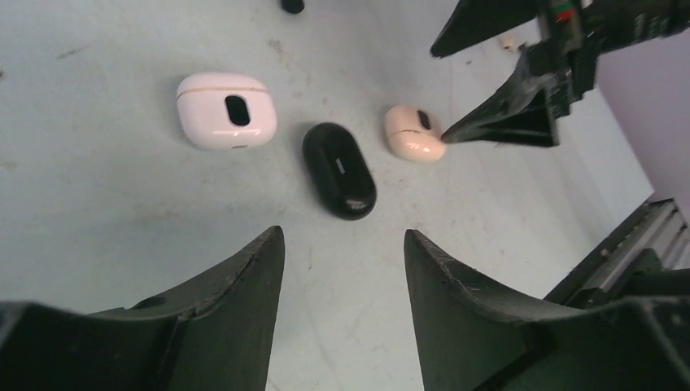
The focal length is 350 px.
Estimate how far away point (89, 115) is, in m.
0.173
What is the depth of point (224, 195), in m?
0.196
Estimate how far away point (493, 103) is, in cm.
21.4
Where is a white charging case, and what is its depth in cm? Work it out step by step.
Position in the image: (226, 109)
Endpoints: (179, 114), (273, 106)
Size in the image = √((273 - 179)² + (114 - 106)²) = 94 px
Real size ≈ 5.1 cm
Distance = focal length × real size / size in the image = 350 × 5.1 / 94 = 19.0 cm
